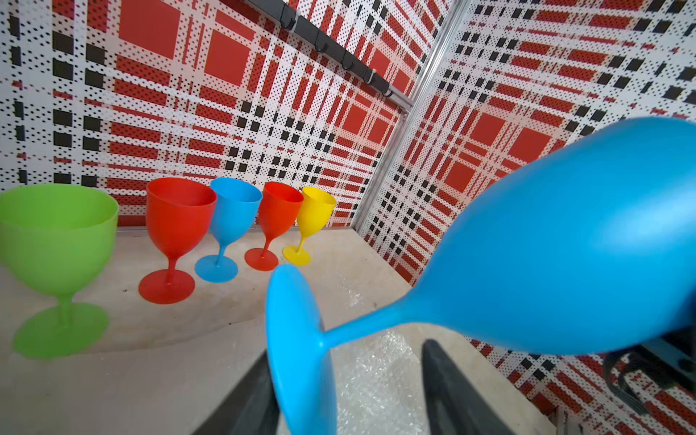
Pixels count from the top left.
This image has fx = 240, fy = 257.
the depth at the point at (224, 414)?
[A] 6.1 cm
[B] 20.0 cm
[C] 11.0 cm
[A]
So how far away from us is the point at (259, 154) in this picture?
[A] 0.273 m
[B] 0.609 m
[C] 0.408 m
[B]
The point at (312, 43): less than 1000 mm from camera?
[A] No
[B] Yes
[B]
